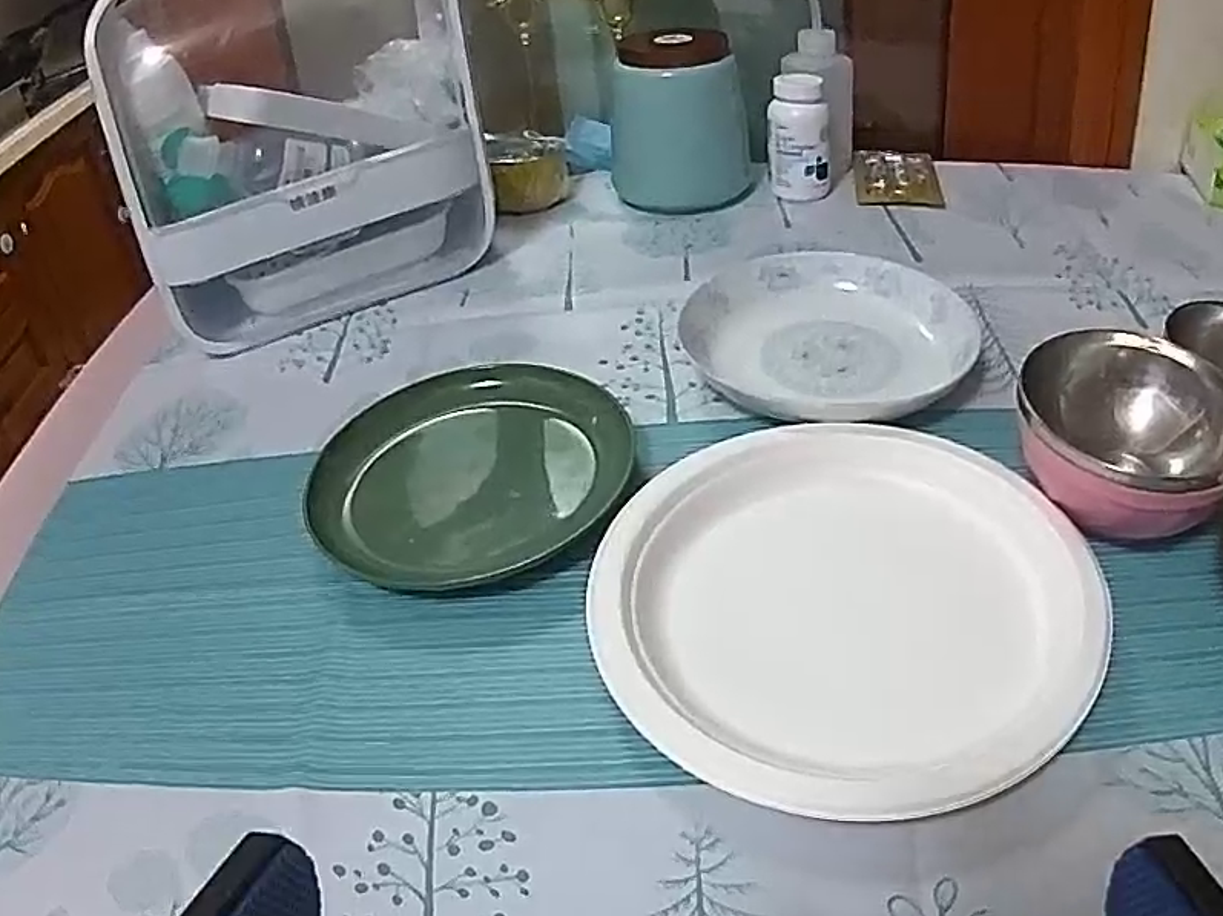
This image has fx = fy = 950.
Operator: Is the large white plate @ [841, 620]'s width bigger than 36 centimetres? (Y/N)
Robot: N
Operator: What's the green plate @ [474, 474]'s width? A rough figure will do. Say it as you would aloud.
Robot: seventeen centimetres
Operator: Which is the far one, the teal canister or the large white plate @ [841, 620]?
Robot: the teal canister
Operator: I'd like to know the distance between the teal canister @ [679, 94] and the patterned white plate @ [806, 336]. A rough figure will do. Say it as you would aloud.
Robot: twenty-four centimetres
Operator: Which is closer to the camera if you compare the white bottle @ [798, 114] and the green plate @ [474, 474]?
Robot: the green plate
